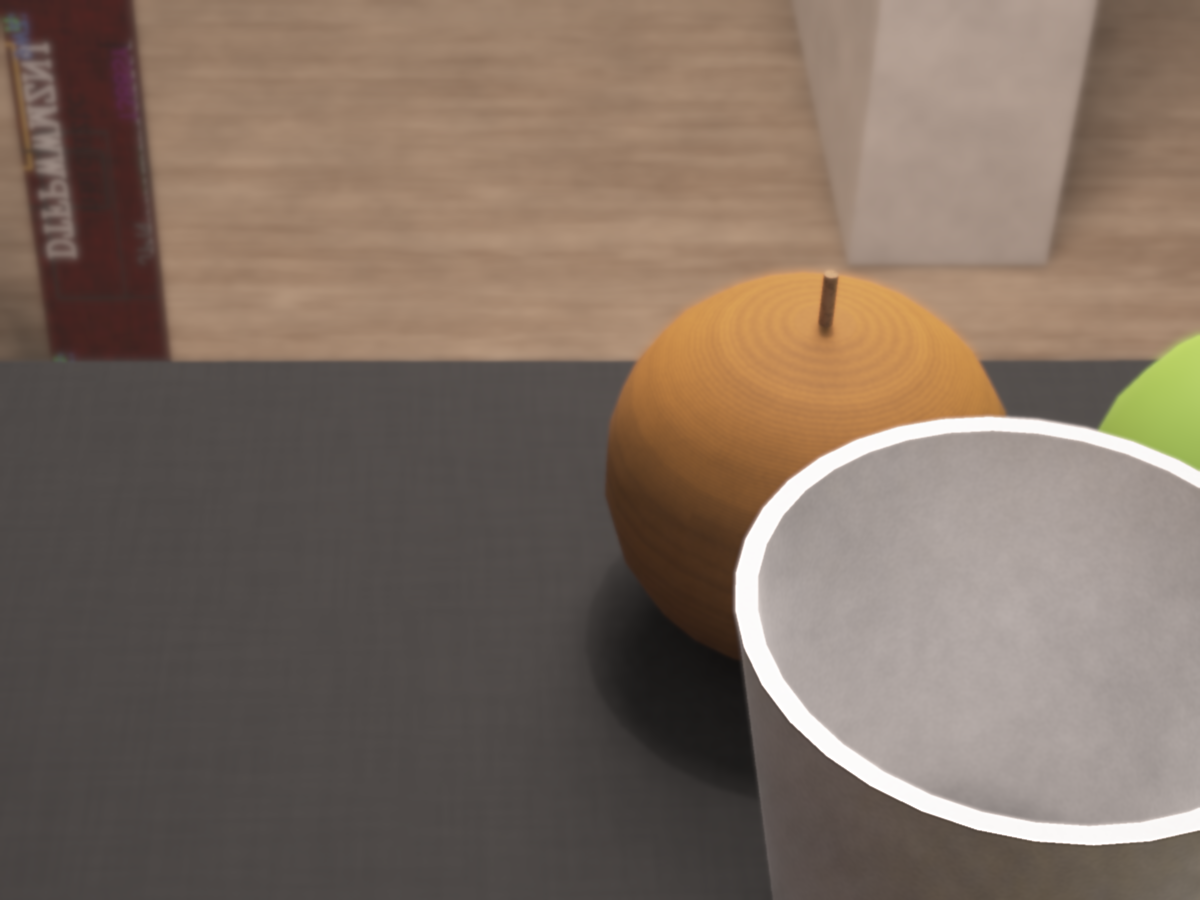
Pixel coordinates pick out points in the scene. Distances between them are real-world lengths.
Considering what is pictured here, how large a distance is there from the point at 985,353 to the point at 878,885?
59.15 inches

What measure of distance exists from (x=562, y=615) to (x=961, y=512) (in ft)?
0.313

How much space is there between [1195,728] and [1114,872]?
2.49 inches

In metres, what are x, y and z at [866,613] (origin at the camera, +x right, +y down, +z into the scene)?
(0.042, 0.026, 0.370)

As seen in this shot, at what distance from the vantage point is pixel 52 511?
0.452 meters

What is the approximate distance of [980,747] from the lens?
390mm

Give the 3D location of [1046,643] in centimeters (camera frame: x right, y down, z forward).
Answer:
(7.1, 3.1, 37.7)

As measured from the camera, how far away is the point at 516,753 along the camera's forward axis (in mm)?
409

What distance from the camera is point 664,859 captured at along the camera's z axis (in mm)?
392

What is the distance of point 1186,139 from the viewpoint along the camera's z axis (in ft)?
6.668

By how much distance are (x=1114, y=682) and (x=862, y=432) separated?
0.056 meters

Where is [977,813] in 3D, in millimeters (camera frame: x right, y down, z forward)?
(48, 46, 301)

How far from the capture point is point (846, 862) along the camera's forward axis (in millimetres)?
322

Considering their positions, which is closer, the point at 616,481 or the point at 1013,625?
the point at 1013,625

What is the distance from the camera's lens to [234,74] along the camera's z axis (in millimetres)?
2059

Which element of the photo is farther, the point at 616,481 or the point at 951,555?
the point at 616,481

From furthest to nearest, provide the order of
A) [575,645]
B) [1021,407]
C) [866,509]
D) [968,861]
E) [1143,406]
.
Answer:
[1021,407]
[575,645]
[1143,406]
[866,509]
[968,861]

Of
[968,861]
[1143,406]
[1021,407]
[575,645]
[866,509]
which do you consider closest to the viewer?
[968,861]

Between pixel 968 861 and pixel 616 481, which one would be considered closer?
pixel 968 861

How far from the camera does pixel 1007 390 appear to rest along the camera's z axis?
49.0 cm

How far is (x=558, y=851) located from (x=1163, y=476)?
11.7cm

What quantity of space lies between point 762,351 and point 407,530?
92 millimetres

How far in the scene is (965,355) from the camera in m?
0.405
